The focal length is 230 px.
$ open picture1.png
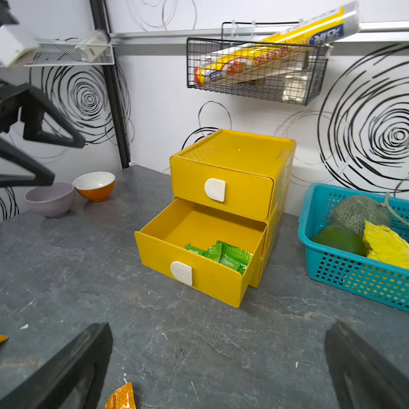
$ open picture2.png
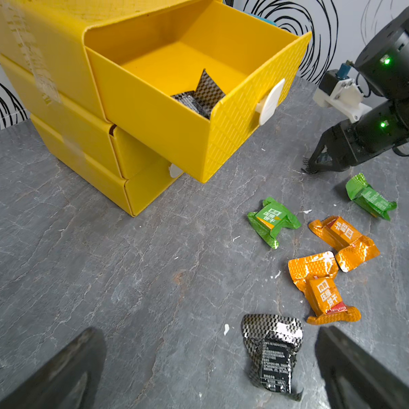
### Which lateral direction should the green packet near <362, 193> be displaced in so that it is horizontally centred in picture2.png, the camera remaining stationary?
left

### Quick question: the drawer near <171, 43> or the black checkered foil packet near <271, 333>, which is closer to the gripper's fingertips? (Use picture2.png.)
black checkered foil packet

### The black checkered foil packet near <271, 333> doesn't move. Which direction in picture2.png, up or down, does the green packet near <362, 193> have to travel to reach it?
down

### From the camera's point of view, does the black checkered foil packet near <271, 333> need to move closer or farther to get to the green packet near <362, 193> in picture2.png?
farther

